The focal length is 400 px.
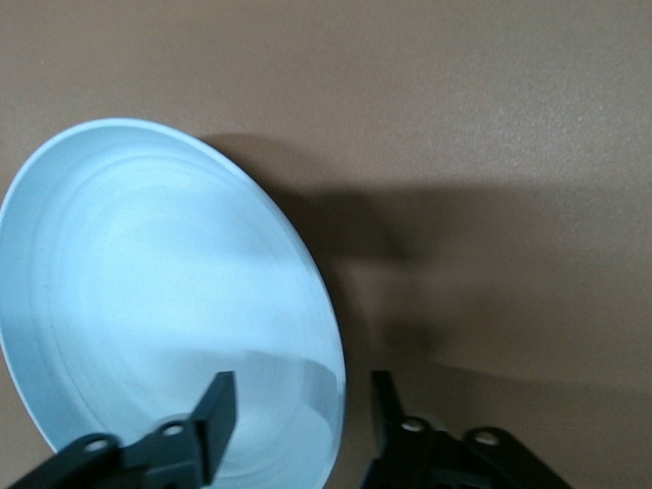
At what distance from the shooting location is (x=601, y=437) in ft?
0.468

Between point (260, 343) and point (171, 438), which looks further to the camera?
point (260, 343)

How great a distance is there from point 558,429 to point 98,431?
227 millimetres

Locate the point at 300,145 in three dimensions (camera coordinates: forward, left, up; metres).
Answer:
(0.164, 0.012, 0.042)

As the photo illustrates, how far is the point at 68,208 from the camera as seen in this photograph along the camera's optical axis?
0.638 ft

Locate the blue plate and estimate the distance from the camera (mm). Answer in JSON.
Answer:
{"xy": [154, 295], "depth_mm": 197}

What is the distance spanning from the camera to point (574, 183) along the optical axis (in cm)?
13.3

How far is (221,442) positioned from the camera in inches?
5.45

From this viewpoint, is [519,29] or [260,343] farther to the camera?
[260,343]

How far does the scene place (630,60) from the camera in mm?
123

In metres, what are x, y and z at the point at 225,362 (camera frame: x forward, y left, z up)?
(0.191, 0.050, -0.056)

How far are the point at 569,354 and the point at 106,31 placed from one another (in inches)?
9.67

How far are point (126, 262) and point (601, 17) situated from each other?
0.720 feet

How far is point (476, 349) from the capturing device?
0.153 meters

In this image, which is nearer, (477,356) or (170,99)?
(477,356)

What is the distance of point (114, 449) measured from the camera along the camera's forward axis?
0.107 m

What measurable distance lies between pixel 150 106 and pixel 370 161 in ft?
0.364

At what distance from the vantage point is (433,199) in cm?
15.0
